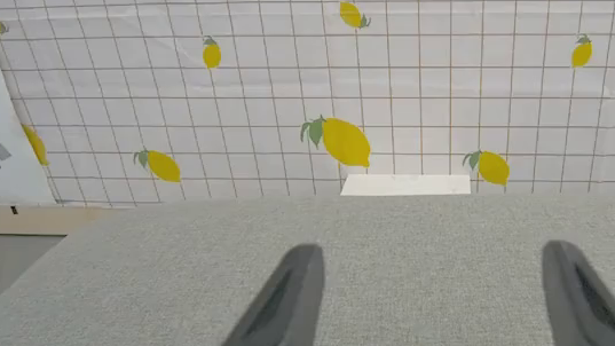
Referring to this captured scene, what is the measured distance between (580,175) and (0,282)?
1.044 m

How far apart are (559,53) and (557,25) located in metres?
0.041

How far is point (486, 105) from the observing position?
886mm

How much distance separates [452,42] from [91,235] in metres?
0.599

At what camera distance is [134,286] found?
1.270 ft

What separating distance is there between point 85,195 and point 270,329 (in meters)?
1.128

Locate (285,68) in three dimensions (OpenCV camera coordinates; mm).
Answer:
(-31, -168, 938)

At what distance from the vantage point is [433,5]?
842 mm

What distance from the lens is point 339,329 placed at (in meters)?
0.306

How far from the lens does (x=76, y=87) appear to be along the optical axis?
1.036 m

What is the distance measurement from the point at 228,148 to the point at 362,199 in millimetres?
597

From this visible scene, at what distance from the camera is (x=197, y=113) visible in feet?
3.313

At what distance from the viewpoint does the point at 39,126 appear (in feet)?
3.576

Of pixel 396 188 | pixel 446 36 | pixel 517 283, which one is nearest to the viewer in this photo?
pixel 517 283

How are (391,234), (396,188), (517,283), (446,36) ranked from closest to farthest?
1. (517,283)
2. (391,234)
3. (446,36)
4. (396,188)

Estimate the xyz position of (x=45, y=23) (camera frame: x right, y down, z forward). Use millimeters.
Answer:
(-410, -236, 996)

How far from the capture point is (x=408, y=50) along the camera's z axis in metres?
0.879

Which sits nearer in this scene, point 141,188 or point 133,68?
point 133,68

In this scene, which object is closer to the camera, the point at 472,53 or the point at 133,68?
the point at 472,53

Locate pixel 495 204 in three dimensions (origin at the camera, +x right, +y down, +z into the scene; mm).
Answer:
(146, 23, 422)

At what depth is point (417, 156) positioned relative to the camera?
3.127ft

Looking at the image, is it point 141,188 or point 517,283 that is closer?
point 517,283

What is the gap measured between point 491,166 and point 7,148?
87.2cm
